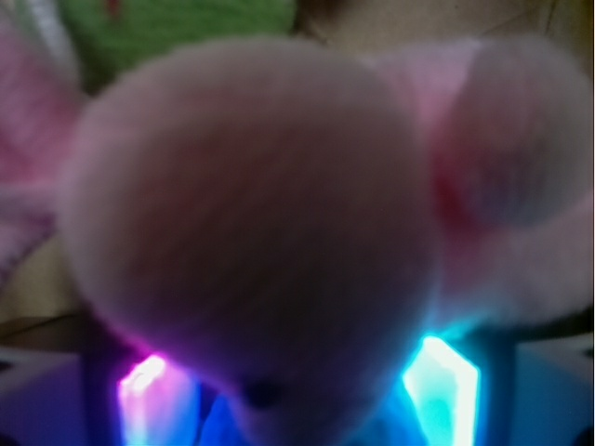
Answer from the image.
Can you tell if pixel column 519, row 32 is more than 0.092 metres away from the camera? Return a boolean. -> false
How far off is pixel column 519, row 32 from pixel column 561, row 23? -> 1.1 centimetres
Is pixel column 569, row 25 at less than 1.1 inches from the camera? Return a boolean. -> false
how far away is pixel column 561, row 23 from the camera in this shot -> 5.0 centimetres
